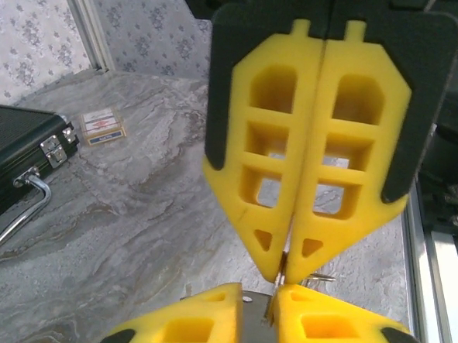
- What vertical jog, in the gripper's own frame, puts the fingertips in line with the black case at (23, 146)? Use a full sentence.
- The gripper's vertical error to the black case at (23, 146), expressed in its own frame, is 47 mm down.
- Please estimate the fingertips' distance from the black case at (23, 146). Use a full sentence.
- The black case at (23, 146) lies roughly 411 mm from the fingertips.
